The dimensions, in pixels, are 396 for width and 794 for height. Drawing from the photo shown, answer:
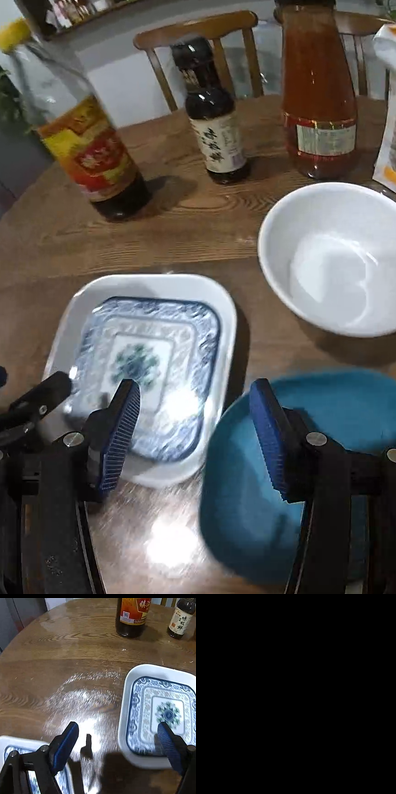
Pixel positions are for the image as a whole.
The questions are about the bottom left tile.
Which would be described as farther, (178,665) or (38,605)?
(38,605)

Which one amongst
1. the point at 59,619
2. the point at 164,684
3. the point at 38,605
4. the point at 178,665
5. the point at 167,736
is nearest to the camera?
the point at 167,736

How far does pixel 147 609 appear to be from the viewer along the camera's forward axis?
0.166 metres

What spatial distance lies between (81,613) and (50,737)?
1.050 feet

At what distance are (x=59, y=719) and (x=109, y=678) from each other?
9.8 cm

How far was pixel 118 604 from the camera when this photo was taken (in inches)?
6.92

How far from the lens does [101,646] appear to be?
22.2cm

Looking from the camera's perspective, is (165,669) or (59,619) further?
(59,619)

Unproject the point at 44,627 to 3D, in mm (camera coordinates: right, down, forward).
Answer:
(-158, -184, 276)

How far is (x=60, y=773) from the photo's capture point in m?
0.127

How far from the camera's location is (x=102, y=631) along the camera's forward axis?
24.5 cm

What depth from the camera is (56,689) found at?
0.187m

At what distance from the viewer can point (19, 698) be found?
186 mm

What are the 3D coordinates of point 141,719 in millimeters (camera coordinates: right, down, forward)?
(57, 32, 154)

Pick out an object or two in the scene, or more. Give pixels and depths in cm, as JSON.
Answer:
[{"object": "round wooden table", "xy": [60, 665], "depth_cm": 20.8}]

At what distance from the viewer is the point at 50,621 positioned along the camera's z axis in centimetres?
28.8

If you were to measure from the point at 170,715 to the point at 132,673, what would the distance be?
8.3cm

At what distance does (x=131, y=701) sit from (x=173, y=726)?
7.1 cm
